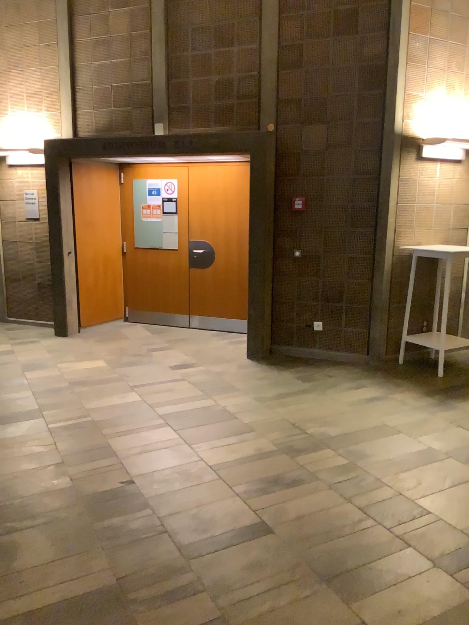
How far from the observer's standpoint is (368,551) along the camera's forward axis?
2.34 meters

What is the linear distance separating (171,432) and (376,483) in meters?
1.39

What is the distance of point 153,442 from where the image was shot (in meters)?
3.39

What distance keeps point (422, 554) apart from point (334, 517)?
438 millimetres

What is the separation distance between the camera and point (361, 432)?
11.8ft

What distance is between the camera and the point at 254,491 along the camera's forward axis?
9.27 feet

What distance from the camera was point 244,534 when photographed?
2436 mm

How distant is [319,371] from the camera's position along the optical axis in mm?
4949

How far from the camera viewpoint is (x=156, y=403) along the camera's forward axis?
408 centimetres

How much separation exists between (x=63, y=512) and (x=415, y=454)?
2.12 metres

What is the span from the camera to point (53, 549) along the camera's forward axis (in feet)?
7.60

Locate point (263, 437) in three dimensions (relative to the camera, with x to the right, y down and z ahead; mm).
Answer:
(205, 888, 3502)

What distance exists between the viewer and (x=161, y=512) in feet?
8.53

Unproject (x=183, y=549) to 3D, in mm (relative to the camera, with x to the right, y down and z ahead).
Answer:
(-225, 1093, 2324)

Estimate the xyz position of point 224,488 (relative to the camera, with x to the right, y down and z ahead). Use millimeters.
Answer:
(-48, 1002, 2844)

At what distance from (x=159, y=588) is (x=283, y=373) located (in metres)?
2.93
